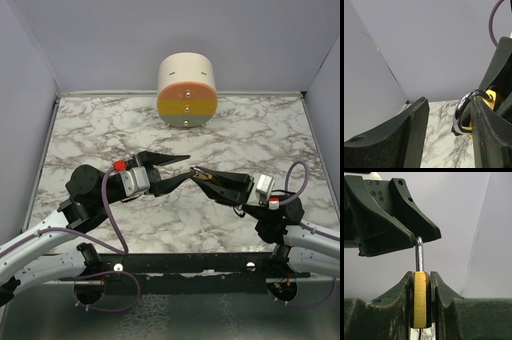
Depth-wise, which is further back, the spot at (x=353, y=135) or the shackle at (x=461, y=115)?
The spot at (x=353, y=135)

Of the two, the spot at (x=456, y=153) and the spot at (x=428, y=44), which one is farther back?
The spot at (x=428, y=44)

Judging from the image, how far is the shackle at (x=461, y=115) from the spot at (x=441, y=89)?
82.0 centimetres

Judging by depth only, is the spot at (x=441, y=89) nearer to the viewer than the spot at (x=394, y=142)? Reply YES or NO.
NO

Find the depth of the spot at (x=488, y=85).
19.7 centimetres

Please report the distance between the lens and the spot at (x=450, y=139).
72.0 centimetres

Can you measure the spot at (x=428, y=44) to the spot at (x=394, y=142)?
81.0 centimetres

